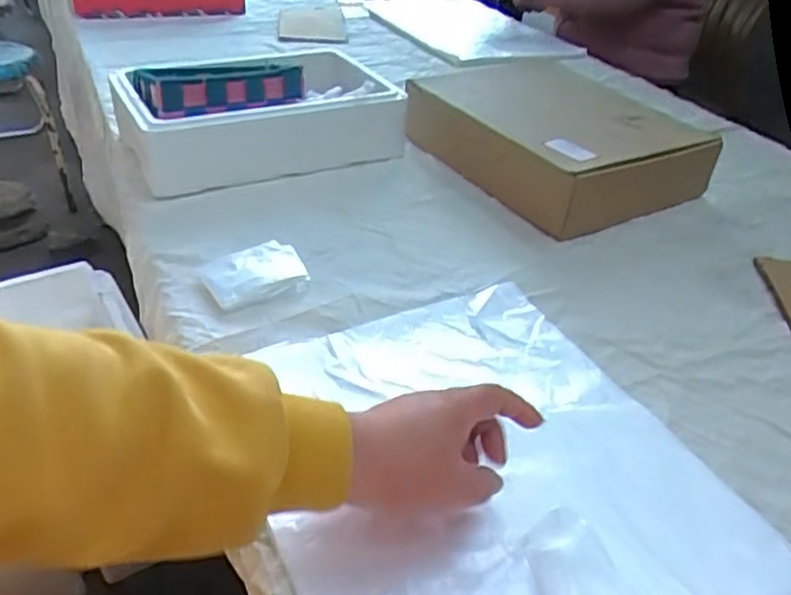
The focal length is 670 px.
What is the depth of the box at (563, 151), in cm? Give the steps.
Edges: (406, 82), (677, 205)
True span ≈ 36.5 cm
Span in the image = √((677 - 406)² + (205 - 82)²) = 298 px
Depth = focal length · true span / span in the image = 670 · 36.5 / 298 = 82.1 cm
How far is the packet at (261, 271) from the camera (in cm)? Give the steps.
Edges: (206, 289), (300, 258)
True span ≈ 9.5 cm
Span in the image = √((300 - 206)² + (289 - 258)²) = 99 px
Depth = focal length · true span / span in the image = 670 · 9.5 / 99 = 64.3 cm
